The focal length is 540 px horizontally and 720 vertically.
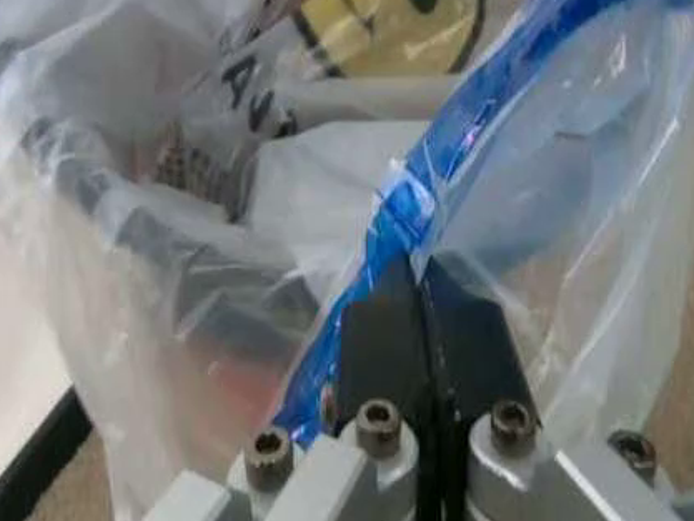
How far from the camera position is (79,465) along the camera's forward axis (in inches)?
22.68

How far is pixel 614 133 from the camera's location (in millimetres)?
133

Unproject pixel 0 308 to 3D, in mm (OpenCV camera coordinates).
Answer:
(-300, 32, 476)

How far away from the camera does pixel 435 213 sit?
0.13 metres

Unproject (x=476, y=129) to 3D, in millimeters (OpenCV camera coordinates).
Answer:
(32, -24, 131)

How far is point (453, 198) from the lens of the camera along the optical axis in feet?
0.43

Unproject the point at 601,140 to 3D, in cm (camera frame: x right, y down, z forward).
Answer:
(6.4, -2.2, 13.3)

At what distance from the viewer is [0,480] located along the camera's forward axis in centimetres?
53.0

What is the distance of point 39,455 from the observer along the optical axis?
0.55 meters

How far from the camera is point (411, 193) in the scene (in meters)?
0.13

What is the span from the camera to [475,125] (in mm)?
131

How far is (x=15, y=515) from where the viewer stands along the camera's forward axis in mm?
553
